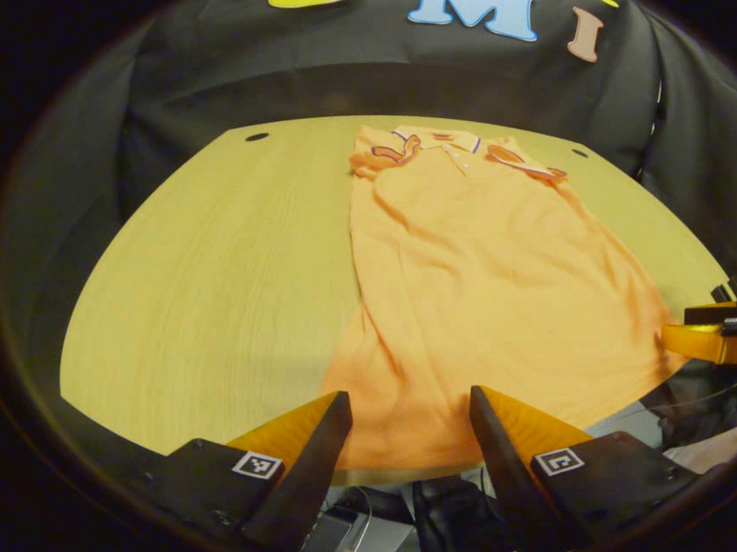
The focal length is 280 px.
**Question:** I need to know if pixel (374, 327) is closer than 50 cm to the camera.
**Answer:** Yes

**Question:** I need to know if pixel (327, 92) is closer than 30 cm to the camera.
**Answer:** No

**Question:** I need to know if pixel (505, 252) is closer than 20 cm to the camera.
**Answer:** No

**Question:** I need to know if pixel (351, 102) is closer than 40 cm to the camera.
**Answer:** No

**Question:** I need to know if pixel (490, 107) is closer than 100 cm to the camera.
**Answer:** Yes

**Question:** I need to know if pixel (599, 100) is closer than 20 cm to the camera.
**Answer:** No

